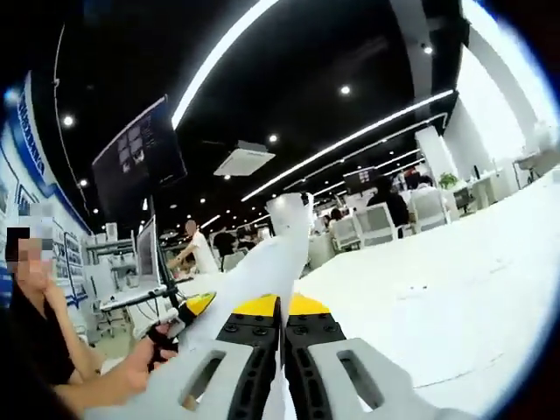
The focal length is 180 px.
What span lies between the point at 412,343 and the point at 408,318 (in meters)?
0.073

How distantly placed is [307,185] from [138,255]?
5875 mm

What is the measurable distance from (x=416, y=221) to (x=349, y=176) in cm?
131.3

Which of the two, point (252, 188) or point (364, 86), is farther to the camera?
point (252, 188)

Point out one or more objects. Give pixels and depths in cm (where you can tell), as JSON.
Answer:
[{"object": "table", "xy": [472, 289]}, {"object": "hanging screen", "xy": [136, 157], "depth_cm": 57.7}, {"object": "person", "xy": [35, 350]}]

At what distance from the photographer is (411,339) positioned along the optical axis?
0.542 feet

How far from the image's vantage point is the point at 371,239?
2.071m

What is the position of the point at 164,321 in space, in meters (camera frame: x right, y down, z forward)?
(-0.172, 0.163, 0.198)

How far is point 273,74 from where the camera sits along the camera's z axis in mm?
1917

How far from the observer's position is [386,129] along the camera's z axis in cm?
404.5

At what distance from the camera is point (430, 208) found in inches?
67.15

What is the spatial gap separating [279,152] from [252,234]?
2.442 m

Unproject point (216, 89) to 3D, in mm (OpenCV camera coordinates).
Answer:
(-832, -1602, 1907)

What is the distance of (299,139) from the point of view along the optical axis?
3771 millimetres

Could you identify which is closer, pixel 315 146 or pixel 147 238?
pixel 147 238

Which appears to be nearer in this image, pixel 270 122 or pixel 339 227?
pixel 270 122

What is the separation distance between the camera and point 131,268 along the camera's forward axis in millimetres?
3487

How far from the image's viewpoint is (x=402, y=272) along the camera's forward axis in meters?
0.415
